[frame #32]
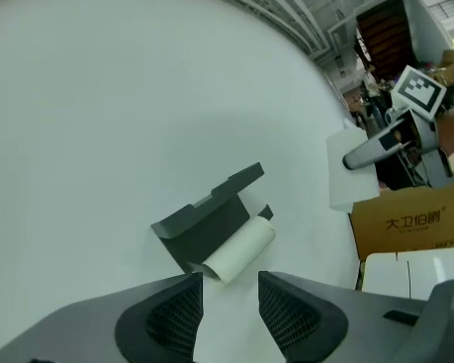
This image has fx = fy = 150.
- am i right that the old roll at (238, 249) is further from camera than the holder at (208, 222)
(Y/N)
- N
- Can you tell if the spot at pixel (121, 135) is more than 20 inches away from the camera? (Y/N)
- N
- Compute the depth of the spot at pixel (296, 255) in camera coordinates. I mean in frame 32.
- 15.5 inches from the camera.
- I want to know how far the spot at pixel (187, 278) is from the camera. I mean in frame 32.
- It's about 3.0 inches away.
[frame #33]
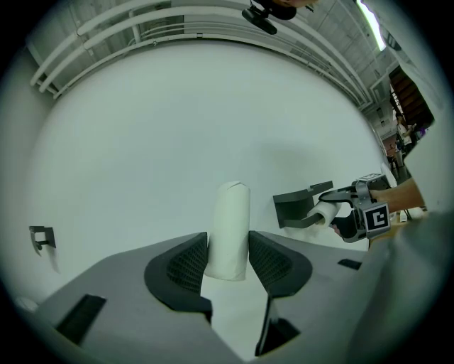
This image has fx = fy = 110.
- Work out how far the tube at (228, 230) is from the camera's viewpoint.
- I'd say 3.8 inches.
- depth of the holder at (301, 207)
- Around 11.8 inches.
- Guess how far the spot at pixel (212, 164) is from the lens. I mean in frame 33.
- Approximately 11.8 inches.
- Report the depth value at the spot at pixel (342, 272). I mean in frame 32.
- Close to 23.6 inches.
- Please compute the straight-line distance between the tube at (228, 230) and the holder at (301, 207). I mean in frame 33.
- Somewhere around 12.5 inches.
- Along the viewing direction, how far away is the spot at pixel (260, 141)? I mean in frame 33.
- The depth is 13.4 inches.
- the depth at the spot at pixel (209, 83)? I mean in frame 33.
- Somewhere near 15.1 inches.
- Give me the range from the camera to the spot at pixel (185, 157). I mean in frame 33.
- 11.6 inches from the camera.
